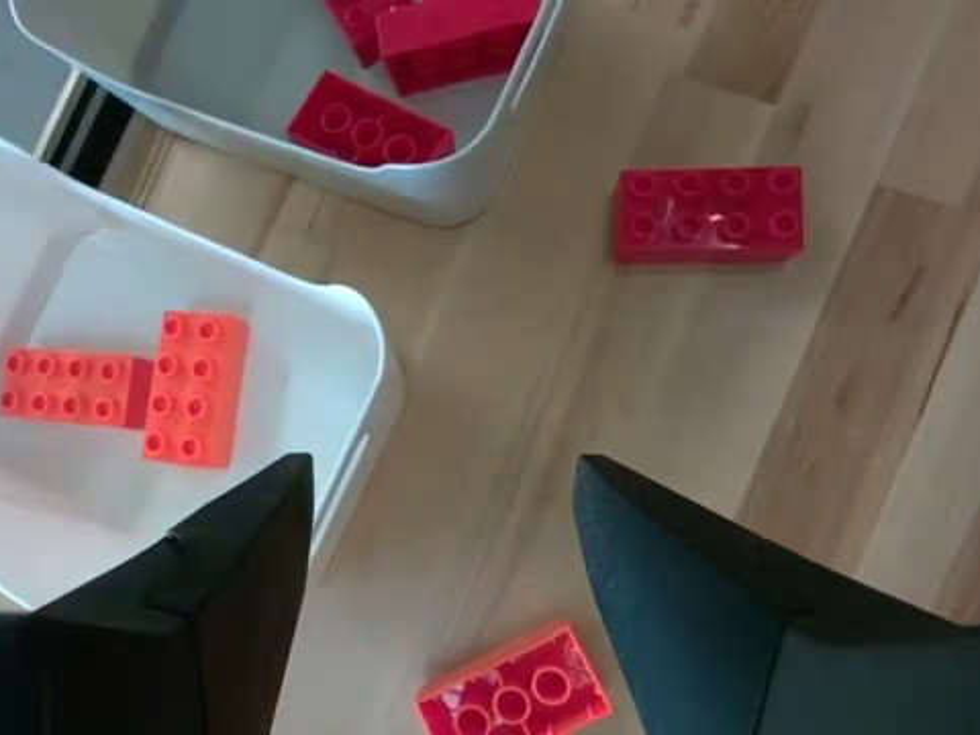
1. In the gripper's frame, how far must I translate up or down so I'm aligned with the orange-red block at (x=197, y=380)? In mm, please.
39 mm down
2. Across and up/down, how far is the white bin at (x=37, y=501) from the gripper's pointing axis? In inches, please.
6.7 in left; 3.9 in down
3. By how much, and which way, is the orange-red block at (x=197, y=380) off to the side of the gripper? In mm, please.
91 mm left
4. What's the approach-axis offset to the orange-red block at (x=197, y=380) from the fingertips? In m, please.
0.155 m
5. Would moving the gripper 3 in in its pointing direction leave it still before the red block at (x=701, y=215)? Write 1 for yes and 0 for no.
1
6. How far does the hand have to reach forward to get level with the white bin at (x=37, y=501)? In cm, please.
16.1 cm
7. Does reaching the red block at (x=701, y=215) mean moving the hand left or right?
right
